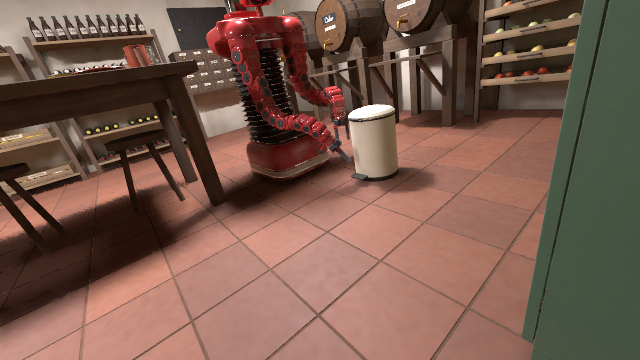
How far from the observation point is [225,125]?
12.912 ft

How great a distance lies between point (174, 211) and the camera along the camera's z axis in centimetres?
154.6

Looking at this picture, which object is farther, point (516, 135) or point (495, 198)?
point (516, 135)

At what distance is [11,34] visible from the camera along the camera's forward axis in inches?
97.99

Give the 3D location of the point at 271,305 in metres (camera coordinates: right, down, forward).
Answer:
(-0.146, 0.378, 0.770)

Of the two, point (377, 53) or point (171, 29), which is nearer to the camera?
point (377, 53)

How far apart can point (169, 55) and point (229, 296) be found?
11.395 ft

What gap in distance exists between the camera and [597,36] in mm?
284

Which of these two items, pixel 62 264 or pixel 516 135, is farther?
pixel 516 135

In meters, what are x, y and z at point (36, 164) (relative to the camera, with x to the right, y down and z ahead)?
(-3.060, -0.167, 2.765)

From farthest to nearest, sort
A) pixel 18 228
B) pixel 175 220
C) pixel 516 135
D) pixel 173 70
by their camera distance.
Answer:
pixel 18 228, pixel 516 135, pixel 175 220, pixel 173 70

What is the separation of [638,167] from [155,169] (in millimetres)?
3082

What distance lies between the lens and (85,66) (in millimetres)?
2852

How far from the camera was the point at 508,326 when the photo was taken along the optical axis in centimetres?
59.2

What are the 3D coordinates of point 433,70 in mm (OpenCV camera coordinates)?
(1154, -1113, 2603)

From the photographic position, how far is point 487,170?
4.261ft

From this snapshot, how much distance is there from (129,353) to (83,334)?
23.4cm

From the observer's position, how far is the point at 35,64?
2622mm

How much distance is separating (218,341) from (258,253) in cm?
35.6

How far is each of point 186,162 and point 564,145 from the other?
6.832ft

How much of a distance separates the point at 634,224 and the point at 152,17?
424.8 cm

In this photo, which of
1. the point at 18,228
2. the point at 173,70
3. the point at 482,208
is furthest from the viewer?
the point at 18,228

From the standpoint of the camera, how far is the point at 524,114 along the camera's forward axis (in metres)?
2.038
